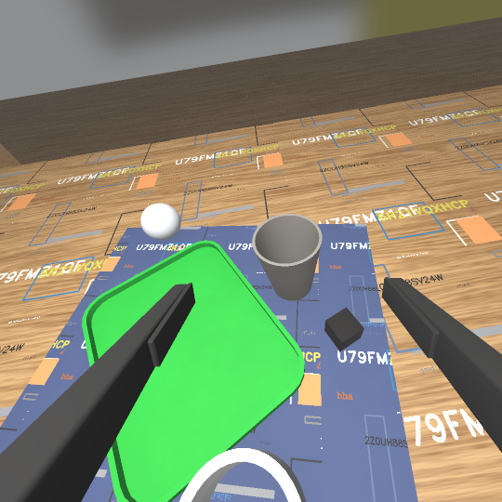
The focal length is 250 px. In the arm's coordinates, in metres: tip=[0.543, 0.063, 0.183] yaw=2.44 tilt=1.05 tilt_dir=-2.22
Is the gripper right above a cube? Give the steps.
Cube: at (343, 329)
Spot straight below the gripper: (302, 375)
Gap right in the picture ≈ 0.046 m
Gap up in the picture ≈ 0.039 m
Picture right, in the arm's axes = (cos(yaw), sin(yaw)) = (cos(2.44), sin(2.44)) = (-0.764, 0.645)
Picture up, in the arm's axes = (-sin(yaw), cos(yaw)) = (-0.645, -0.764)
Move = gap right × picture right + gap up × picture up = 0.046 × (-0.764, 0.645) + 0.039 × (-0.645, -0.764) = (-0.060, 0.000) m
Target = tip + move = (0.543, 0.063) + (-0.060, 0.000) = (0.483, 0.063) m
Length of the move = √((-0.060)² + 0.000²) = 0.060 m
Lined up (within 0.02 m)? 0.060 ≥ 0.02, so no
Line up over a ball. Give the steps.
Ball: at (161, 221)
Spot straight below the gripper: (302, 375)
Gap right in the picture ≈ -0.190 m
Gap up in the picture ≈ 0.211 m
Picture right, in the arm's axes = (cos(yaw), sin(yaw)) = (cos(2.44), sin(2.44)) = (-0.764, 0.645)
Picture up, in the arm's axes = (-sin(yaw), cos(yaw)) = (-0.645, -0.764)
Move = gap right × picture right + gap up × picture up = -0.190 × (-0.764, 0.645) + 0.211 × (-0.645, -0.764) = (0.009, -0.284) m
Target = tip + move = (0.543, 0.063) + (0.009, -0.284) = (0.552, -0.221) m
Length of the move = √(0.009² + (-0.284)²) = 0.284 m
Already lined up (within 0.02 m)? 0.284 ≥ 0.02, so no
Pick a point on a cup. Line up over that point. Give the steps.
Cup: at (286, 248)
Spot straight below the gripper: (302, 375)
Gap right in the picture ≈ -0.007 m
Gap up in the picture ≈ 0.143 m
Picture right, in the arm's axes = (cos(yaw), sin(yaw)) = (cos(2.44), sin(2.44)) = (-0.764, 0.645)
Picture up, in the arm's axes = (-sin(yaw), cos(yaw)) = (-0.645, -0.764)
Move = gap right × picture right + gap up × picture up = -0.007 × (-0.764, 0.645) + 0.143 × (-0.645, -0.764) = (-0.087, -0.114) m
Target = tip + move = (0.543, 0.063) + (-0.087, -0.114) = (0.456, -0.051) m
Length of the move = √((-0.087)² + (-0.114)²) = 0.143 m
Already lined up (within 0.02 m)? 0.143 ≥ 0.02, so no
